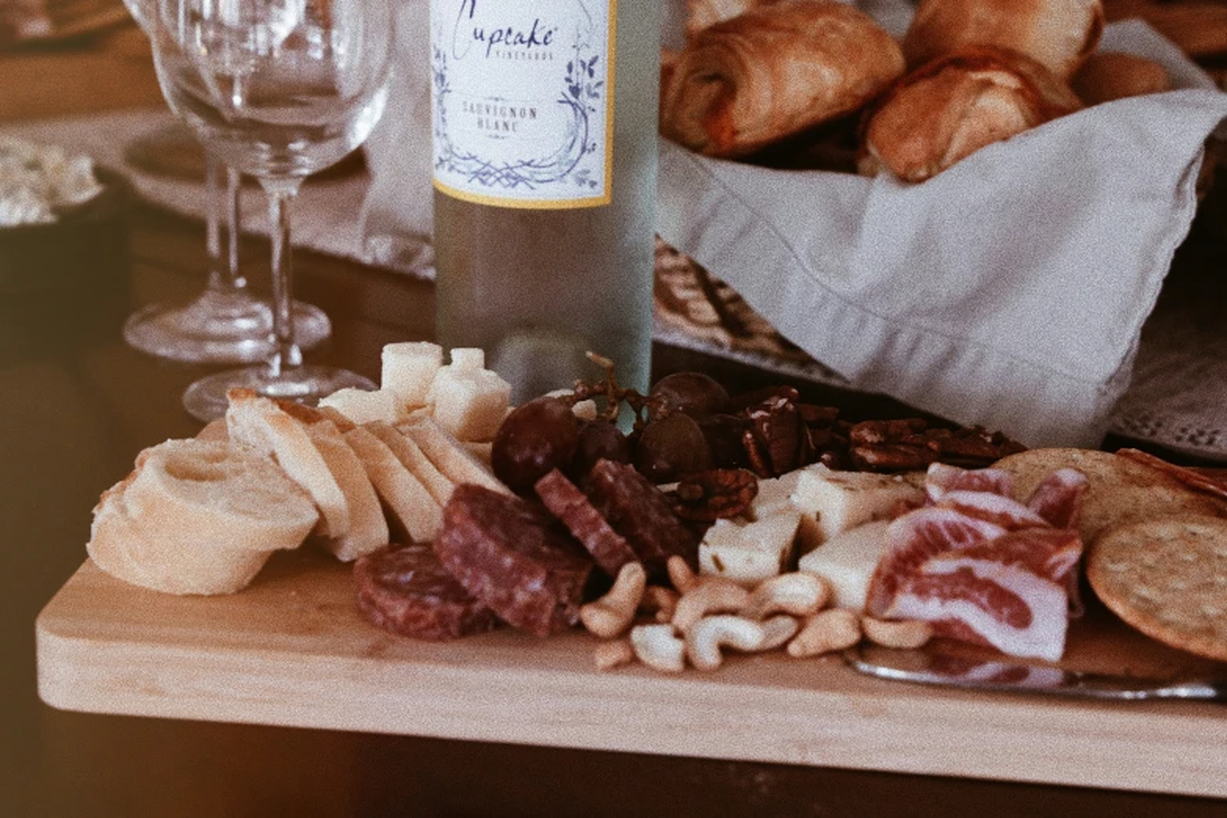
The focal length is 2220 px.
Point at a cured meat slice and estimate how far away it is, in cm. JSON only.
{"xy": [995, 591], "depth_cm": 62.7}
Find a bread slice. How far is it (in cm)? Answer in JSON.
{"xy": [198, 519], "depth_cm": 63.3}
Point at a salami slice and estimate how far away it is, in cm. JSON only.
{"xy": [513, 558], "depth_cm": 62.1}
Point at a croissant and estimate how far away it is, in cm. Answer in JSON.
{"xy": [959, 110], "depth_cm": 82.3}
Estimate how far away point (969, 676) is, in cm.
60.9
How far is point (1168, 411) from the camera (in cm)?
83.7
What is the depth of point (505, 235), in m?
0.783
